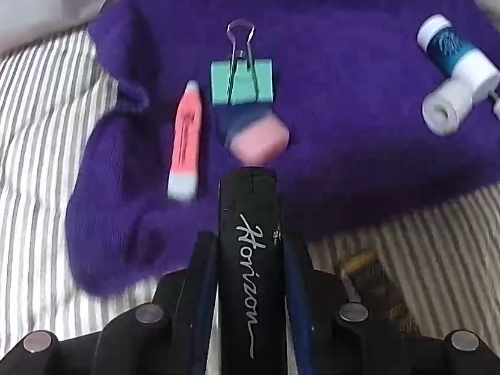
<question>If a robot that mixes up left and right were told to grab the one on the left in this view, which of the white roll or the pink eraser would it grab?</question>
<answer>the white roll</answer>
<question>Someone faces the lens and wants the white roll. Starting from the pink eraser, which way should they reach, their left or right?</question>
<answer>left</answer>
